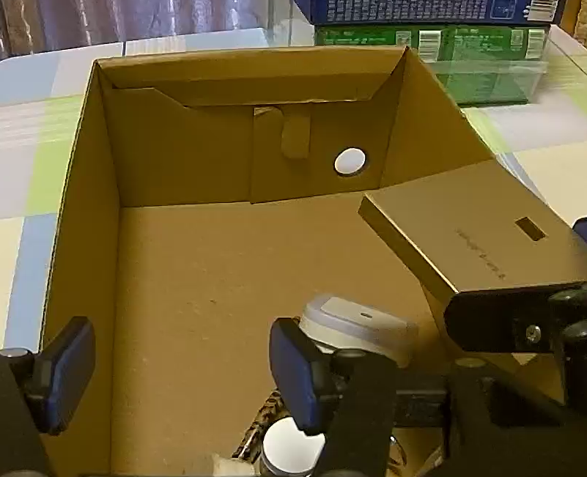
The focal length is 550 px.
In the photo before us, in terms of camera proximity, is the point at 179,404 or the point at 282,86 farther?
the point at 282,86

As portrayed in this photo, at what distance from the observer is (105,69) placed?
313 millimetres

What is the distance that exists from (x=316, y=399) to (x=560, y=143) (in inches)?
19.90

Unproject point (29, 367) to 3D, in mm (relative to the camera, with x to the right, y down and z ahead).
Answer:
(-52, 27, 100)

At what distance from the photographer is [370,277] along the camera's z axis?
0.375 metres

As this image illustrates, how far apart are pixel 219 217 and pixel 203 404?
15.0cm

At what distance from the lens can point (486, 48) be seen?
485 millimetres

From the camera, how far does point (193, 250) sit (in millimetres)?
377

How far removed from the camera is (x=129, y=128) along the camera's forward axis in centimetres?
34.8

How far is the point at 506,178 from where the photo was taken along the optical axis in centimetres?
23.4

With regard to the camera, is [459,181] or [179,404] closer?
[459,181]

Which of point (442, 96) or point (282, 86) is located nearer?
point (442, 96)

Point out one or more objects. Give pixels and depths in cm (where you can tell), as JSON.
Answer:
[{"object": "open cardboard box", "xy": [80, 185]}, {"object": "TP-LINK box", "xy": [476, 237], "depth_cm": 19.7}, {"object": "green pack", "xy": [484, 61], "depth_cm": 49.4}, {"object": "white round container", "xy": [359, 328], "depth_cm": 28.2}, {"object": "white lid", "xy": [293, 449], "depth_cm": 25.2}]

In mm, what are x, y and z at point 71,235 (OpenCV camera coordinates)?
(-97, -1, 227)

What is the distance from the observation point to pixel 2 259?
35.4cm

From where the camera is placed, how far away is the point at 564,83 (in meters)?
0.602

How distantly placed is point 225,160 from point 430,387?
0.305m

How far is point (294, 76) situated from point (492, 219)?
7.15 inches
